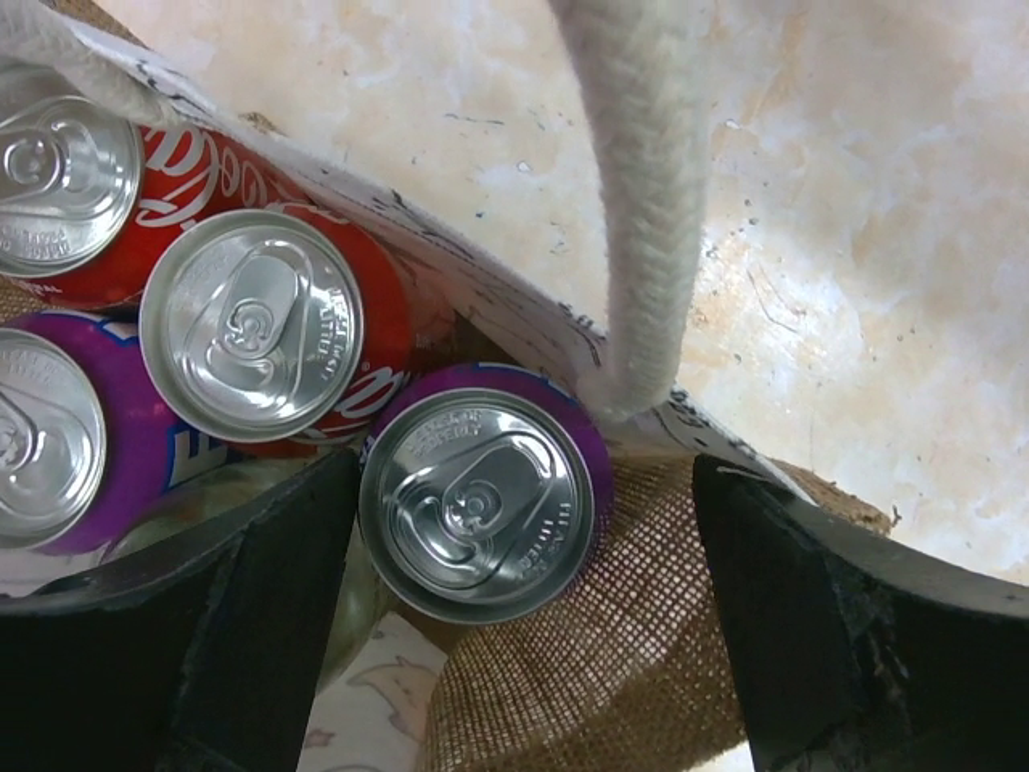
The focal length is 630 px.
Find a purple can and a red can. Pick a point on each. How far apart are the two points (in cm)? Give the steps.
Purple can: pixel (94, 446), depth ≈ 14.7 cm
Red can: pixel (102, 192), depth ≈ 14.6 cm
Gap in the image plane ≈ 6.0 cm
Depth gap = 14.7 − 14.6 = 0.1 cm
Distance = √(gap in the image plane² + depth gap²) = √(6.0² + 0.1²) = 6.0 cm
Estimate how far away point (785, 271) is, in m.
0.248
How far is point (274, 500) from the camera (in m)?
0.110
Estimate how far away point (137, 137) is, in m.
0.145
